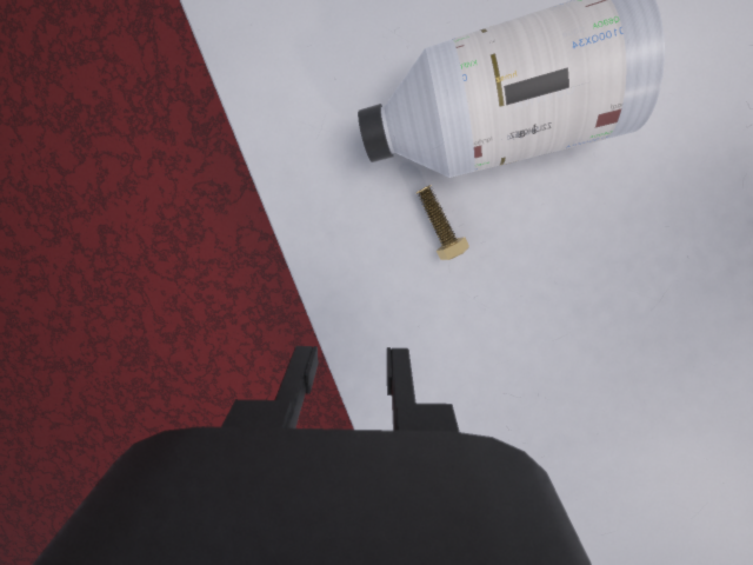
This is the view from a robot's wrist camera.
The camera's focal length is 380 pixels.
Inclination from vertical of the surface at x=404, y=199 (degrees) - 90 deg
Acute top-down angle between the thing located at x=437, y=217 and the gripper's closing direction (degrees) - 61 deg
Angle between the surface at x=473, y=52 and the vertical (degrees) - 54 deg
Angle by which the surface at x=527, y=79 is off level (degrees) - 2 deg
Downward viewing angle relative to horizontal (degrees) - 71 deg
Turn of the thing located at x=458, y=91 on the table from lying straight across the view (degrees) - 14 deg
